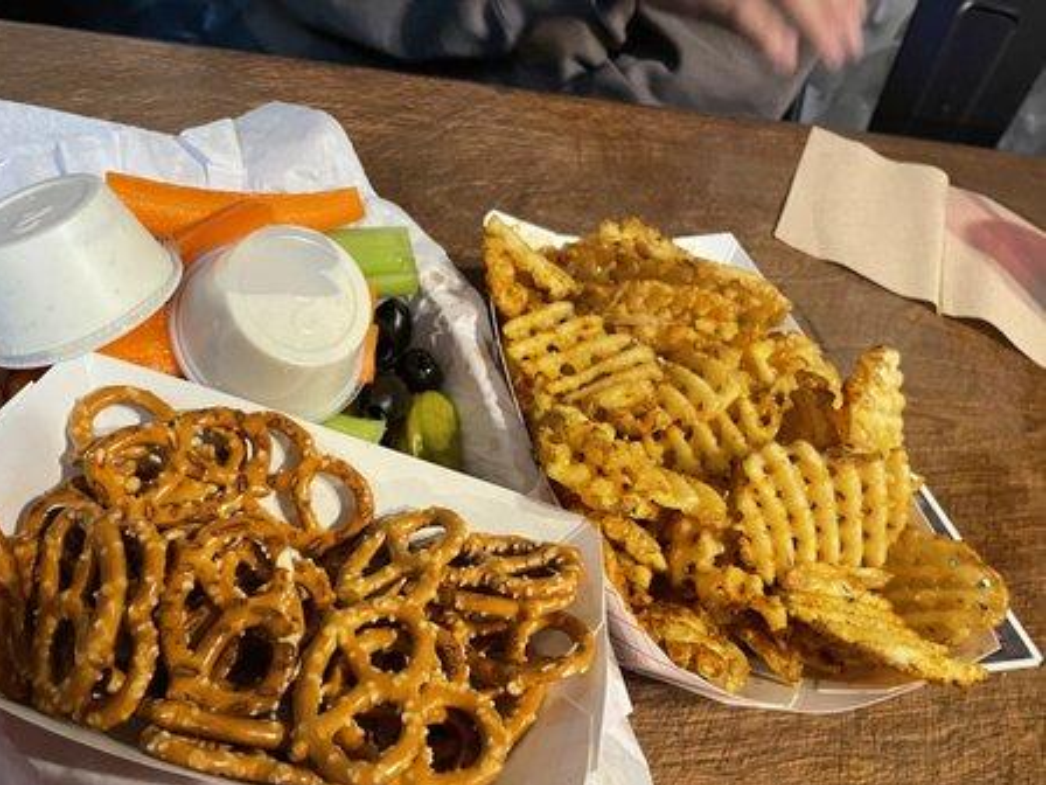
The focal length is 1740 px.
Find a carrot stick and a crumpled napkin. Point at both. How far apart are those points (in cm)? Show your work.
Carrot stick: at (208, 202), depth ≈ 60.8 cm
Crumpled napkin: at (918, 237), depth ≈ 76.7 cm
Difference in the image plane ≈ 29.3 cm
Depth difference = 76.7 - 60.8 = 15.9 cm
Straight-line distance = √(difference in the image plane² + depth difference²) = √(29.3² + 15.9²) = 33.3 cm
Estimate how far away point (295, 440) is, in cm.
51.5
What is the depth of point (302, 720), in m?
0.446
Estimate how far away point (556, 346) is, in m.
0.585
